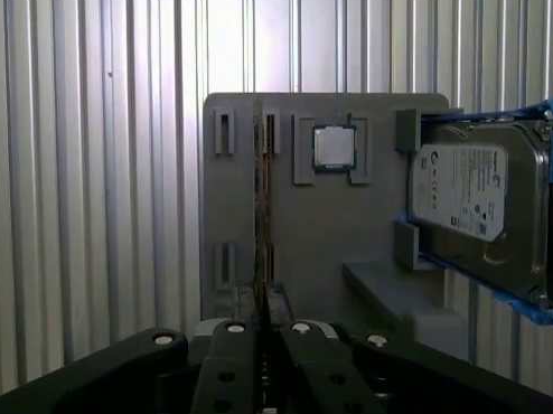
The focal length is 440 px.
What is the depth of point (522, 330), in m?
0.391
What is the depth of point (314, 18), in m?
0.370
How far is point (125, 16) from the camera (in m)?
0.365
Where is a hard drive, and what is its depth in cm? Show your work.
Location: (488, 209)
Edge pixels: (490, 285), (494, 121)
Size in pixels = sqrt((494 - 490)**2 + (285 - 121)**2) = 164 px
Physical size ~ 10.0 cm
Distance = focal length * physical size / size in pixels = 440 * 10.0 / 164 = 26.8 cm
